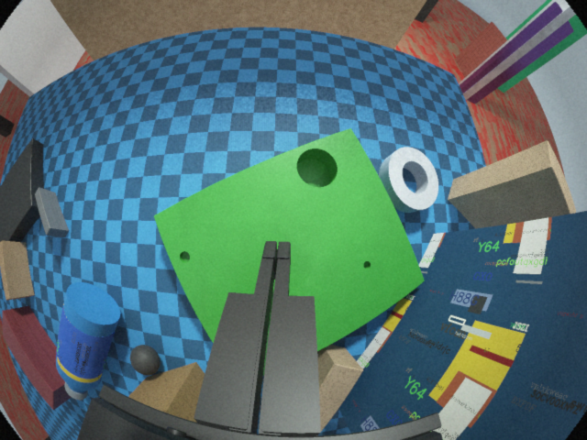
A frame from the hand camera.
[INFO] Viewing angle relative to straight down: 10°
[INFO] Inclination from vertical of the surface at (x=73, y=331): 77°
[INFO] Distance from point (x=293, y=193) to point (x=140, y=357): 0.185m
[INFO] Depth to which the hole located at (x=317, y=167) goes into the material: 0.021m
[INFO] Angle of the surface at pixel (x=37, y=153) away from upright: 0°
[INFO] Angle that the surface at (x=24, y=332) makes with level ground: 90°
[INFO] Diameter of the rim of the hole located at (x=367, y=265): 0.006m
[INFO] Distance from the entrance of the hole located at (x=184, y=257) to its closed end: 0.005m
